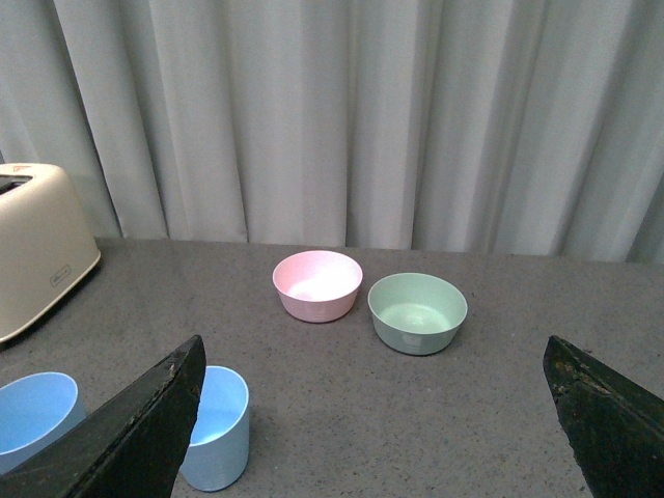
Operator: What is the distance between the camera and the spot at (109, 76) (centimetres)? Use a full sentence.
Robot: Measured from the camera, the spot at (109, 76) is 56.2 centimetres away.
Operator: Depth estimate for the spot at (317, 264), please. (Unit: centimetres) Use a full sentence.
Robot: Looking through the camera, the spot at (317, 264) is about 61.0 centimetres away.
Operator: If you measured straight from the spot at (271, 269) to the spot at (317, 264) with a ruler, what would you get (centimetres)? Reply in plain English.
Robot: Straight-line distance, the spot at (271, 269) to the spot at (317, 264): 8.4 centimetres.
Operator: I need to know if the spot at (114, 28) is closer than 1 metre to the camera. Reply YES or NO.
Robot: YES
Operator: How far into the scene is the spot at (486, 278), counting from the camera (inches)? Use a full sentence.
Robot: Seen from the camera, the spot at (486, 278) lies at a depth of 24.7 inches.
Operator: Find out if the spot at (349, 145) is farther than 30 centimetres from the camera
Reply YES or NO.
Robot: YES
